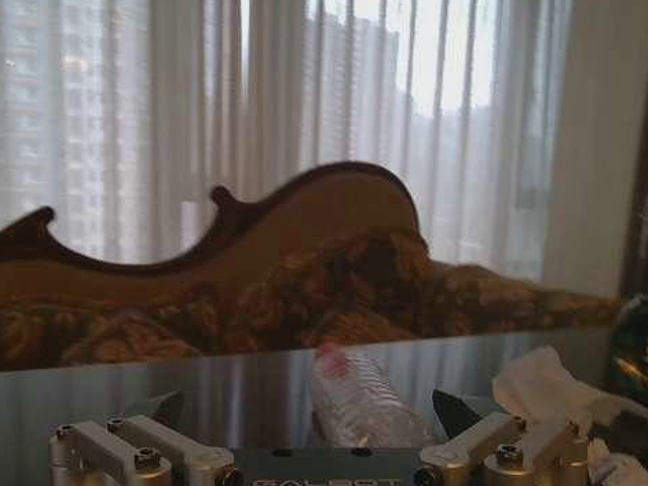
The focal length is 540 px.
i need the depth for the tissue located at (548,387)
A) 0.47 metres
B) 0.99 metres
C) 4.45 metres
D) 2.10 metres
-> A)
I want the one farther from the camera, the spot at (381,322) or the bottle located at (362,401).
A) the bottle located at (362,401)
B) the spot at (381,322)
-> B)
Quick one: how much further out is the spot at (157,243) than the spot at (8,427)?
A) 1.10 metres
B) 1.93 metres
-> B)
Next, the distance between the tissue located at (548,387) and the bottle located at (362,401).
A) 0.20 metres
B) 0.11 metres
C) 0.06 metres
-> A)
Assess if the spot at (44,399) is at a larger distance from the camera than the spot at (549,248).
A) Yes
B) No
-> B)
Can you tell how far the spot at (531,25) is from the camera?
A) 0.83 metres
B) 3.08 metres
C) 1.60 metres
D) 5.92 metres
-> B)
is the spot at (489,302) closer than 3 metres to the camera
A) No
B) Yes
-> B)
